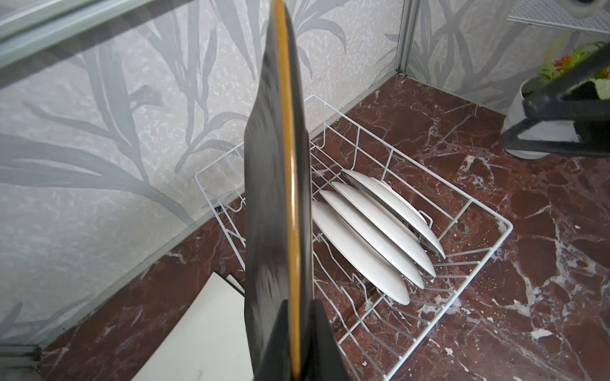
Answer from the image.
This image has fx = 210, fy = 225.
Question: Is it the spot at pixel (113, 247) or the spot at pixel (379, 340) that's closer to the camera? Answer in a sentence.
Answer: That's the spot at pixel (379, 340).

Question: What is the distance between the camera and the spot at pixel (116, 302) (metres)? Tell me briefly.
Answer: Around 0.461 m.

Question: The spot at pixel (453, 254) closer than the spot at pixel (464, 116)? Write 1 for yes and 0 for no.
Answer: 1

Question: What's the depth of the spot at pixel (126, 172) in this frame (metres)? Tell me briefly.
Answer: Maybe 0.400 m.

Question: Depth to the spot at pixel (243, 342), please. Report lengths in metres. Tell me briefly.
Answer: Somewhere near 0.367 m.

